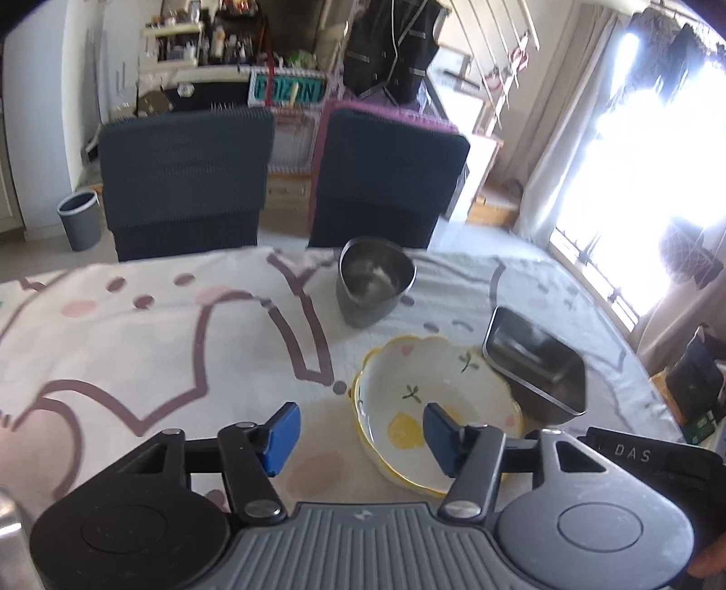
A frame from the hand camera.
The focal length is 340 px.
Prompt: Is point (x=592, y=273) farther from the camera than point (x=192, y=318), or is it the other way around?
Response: point (x=592, y=273)

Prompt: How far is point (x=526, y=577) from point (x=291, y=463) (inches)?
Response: 9.0 inches

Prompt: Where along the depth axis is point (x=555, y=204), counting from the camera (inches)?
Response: 92.5 inches

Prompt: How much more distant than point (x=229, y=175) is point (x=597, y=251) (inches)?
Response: 62.1 inches

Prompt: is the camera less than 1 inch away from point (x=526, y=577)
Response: no

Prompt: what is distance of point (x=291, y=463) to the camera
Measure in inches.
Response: 9.6 inches

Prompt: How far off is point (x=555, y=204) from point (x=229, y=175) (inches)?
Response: 104.4 inches

